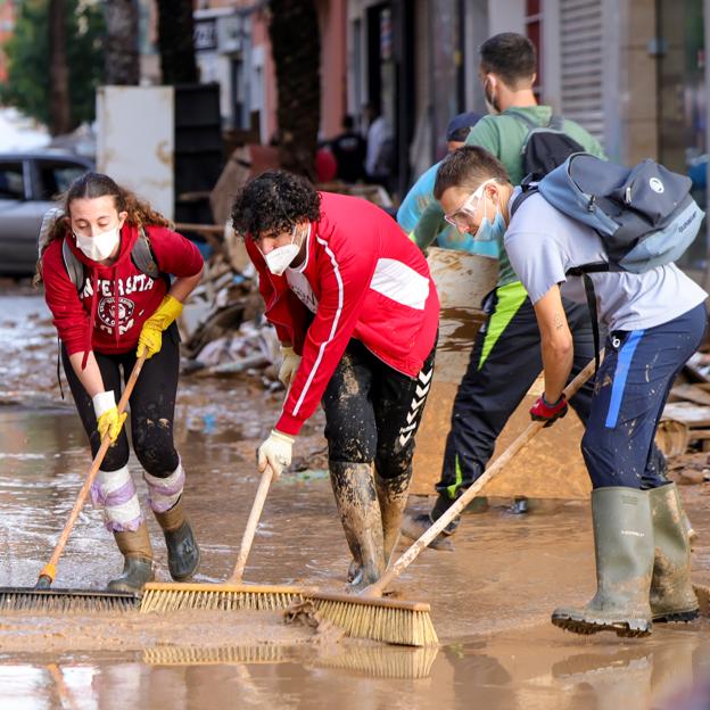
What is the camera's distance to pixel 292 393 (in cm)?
884

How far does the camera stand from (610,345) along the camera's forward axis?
8.54 m

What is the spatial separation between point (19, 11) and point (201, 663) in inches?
2848

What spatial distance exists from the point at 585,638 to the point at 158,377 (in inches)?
74.2

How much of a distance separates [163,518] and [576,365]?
1.67 m

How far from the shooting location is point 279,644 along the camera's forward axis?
8.47 m

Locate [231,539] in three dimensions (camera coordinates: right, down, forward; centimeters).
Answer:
(-50, 75, 1147)

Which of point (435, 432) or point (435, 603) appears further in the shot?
point (435, 432)

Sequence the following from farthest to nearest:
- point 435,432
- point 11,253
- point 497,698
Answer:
point 11,253 > point 435,432 > point 497,698

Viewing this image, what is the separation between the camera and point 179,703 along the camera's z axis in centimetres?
752

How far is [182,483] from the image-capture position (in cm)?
1002

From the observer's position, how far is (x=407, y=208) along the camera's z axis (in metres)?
11.3

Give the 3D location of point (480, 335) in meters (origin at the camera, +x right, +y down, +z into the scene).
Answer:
(0.48, -0.08, 10.95)

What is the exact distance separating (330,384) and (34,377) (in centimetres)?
1220

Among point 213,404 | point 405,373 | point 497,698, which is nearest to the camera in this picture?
point 497,698

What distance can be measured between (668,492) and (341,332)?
117 centimetres

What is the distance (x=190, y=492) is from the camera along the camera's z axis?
530 inches

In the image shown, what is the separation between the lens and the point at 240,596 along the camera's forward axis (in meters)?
8.68

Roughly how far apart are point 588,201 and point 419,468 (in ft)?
13.8

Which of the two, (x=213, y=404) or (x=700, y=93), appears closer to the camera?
(x=213, y=404)

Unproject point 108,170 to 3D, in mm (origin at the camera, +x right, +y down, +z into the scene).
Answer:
(-2400, -1802, 27710)

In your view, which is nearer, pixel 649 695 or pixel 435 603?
pixel 649 695

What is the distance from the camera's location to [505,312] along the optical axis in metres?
10.8
